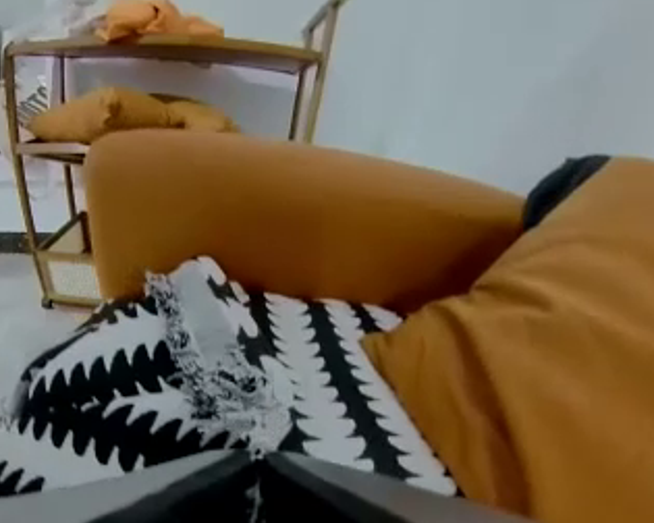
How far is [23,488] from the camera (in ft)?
0.357

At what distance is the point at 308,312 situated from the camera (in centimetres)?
34.1

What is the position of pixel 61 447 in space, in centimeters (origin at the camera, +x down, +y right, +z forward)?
(12.4, -17.4, 14.1)

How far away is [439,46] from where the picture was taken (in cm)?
77.6

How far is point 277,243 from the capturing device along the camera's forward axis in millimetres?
347

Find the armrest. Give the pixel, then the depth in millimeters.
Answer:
[279,237], 344 millimeters

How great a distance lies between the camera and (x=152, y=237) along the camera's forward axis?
1.013 ft

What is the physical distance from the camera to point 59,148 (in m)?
0.503

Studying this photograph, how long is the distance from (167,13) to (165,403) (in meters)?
0.668

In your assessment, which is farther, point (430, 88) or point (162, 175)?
point (430, 88)

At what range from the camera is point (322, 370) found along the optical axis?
0.266m

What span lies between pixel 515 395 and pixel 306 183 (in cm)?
26.2

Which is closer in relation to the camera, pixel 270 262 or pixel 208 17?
pixel 270 262

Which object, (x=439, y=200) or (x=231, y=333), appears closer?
(x=231, y=333)

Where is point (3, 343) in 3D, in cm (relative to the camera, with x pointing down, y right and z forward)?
(19.0, -80.3, 51.5)

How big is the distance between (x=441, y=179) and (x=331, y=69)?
697 mm

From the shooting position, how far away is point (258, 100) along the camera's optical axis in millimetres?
869

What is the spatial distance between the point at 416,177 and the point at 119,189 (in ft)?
1.094
